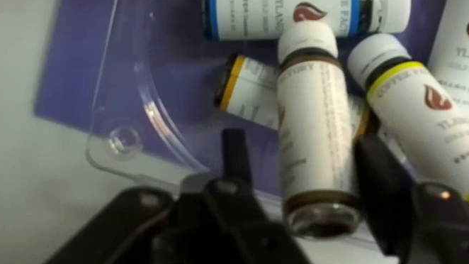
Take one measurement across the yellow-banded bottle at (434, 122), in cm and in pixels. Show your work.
Real size: about 2.4 cm
Edge pixels: (402, 150), (457, 104)
Apparent size = sqrt((457 - 402)^2 + (150 - 104)^2) = 72 px
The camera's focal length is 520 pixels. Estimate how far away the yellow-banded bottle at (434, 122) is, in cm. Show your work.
Depth = focal length * real size / apparent size = 520 * 2.4 / 72 = 17.3 cm
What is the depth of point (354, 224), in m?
0.150
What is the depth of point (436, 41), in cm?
20.3
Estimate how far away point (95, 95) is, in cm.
23.6
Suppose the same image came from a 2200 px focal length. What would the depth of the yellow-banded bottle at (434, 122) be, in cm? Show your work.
Depth = focal length * real size / apparent size = 2200 * 2.4 / 72 = 73.3 cm
